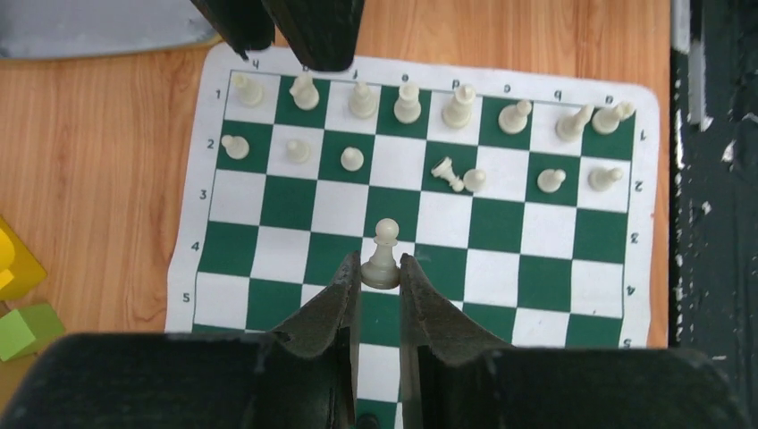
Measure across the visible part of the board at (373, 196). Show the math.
Actual size ≈ 33.4 cm
Endpoints: (185, 187), (653, 211)
Size in pixels = sqrt((653 - 185)^2 + (211 - 187)^2) = 469 px
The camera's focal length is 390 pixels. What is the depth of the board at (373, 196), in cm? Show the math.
Depth = focal length * actual size / size in pixels = 390 * 33.4 / 469 = 27.8 cm
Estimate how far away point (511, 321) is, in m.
0.267
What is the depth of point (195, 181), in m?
0.276
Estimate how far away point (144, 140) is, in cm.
28.0
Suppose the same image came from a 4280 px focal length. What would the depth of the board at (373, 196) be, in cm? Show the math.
Depth = focal length * actual size / size in pixels = 4280 * 33.4 / 469 = 304.8 cm
